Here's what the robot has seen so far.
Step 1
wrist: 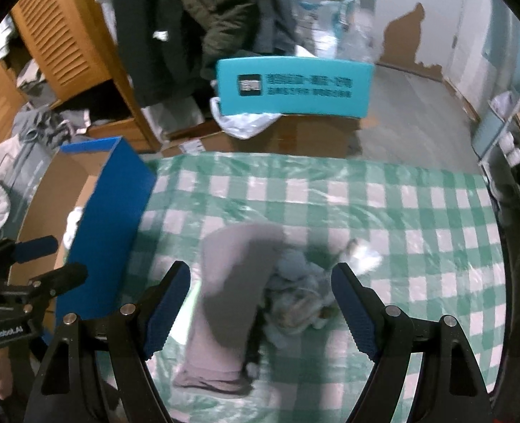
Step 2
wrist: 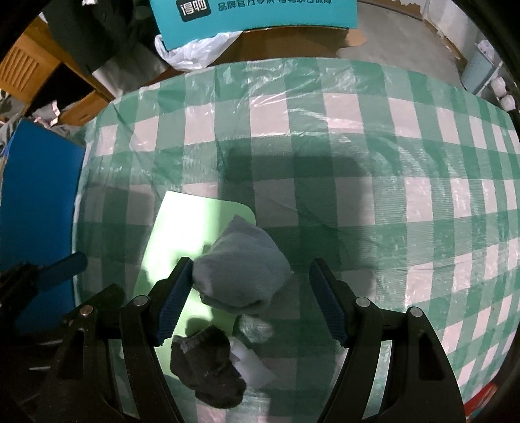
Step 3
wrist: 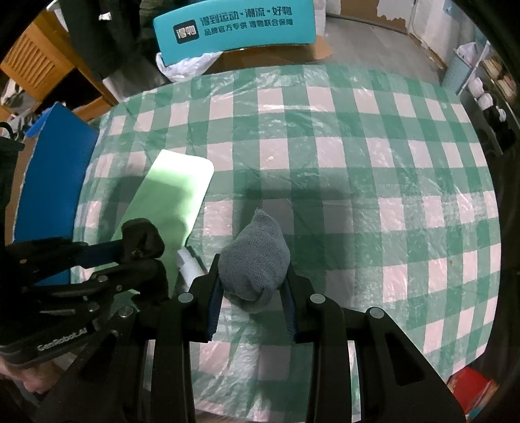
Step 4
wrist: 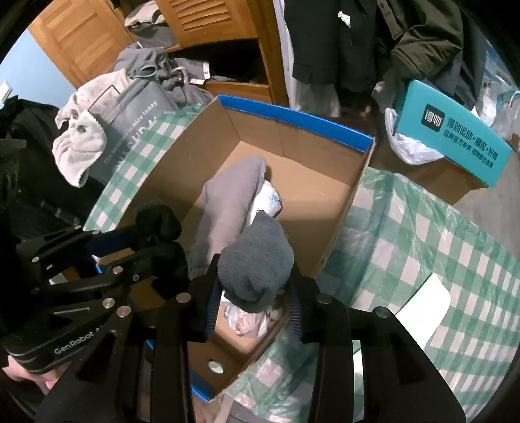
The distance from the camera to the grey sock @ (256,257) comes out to 0.087 m.
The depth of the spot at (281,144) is 0.285 m.
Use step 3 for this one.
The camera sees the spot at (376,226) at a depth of 0.166 m.
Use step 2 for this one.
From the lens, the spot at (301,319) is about 0.126 m away.
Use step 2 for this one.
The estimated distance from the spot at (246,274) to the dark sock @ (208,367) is 0.063 m.
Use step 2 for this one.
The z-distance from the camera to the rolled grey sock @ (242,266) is 0.102 m.
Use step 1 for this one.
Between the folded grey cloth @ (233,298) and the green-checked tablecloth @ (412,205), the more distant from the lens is the green-checked tablecloth.
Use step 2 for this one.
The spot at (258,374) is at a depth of 0.116 m.
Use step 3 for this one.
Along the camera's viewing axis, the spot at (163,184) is 0.210 m out.
